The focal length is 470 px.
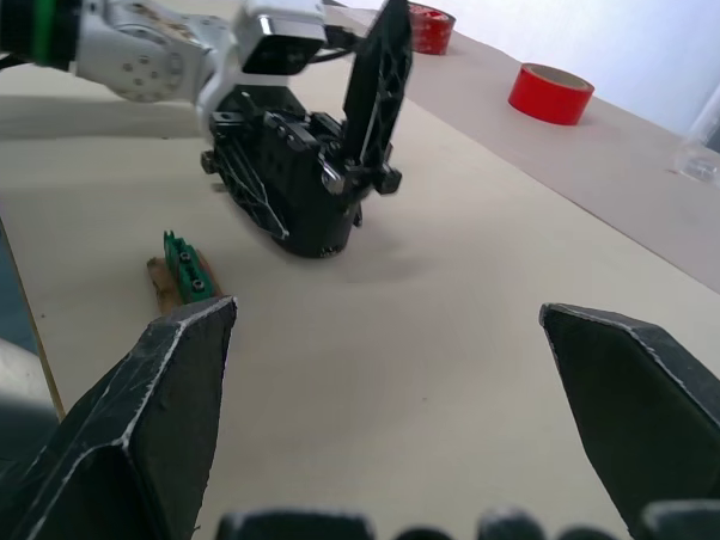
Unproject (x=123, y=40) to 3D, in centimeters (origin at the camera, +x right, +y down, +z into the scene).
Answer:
(-14.7, -14.3, 28.7)

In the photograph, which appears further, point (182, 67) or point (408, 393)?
point (182, 67)

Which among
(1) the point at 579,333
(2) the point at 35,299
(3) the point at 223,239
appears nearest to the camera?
(1) the point at 579,333

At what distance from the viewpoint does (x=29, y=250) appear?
218 millimetres

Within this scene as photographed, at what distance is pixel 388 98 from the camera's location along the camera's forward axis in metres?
0.20

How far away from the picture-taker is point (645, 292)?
305mm

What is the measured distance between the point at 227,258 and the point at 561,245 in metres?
0.23

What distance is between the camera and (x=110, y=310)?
7.93 inches

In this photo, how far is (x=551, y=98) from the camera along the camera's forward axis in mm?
549

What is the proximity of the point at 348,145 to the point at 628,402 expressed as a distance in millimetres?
169

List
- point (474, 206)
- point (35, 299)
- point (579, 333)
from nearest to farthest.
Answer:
point (579, 333), point (35, 299), point (474, 206)

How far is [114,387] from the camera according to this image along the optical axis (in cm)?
6.4

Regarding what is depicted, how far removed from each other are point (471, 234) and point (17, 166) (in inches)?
10.91

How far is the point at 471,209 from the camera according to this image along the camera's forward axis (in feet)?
1.13

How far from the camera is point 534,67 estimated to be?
0.59 meters

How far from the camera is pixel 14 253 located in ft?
0.71

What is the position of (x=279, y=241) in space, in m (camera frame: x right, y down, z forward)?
(-0.044, -0.015, 0.257)

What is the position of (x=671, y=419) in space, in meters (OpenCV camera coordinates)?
(0.044, 0.021, 0.066)

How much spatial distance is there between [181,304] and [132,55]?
185 millimetres

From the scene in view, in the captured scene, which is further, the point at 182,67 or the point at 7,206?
the point at 182,67

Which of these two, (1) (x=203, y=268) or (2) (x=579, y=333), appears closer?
(2) (x=579, y=333)

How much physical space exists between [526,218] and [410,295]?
152mm

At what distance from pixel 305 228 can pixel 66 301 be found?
0.370 feet
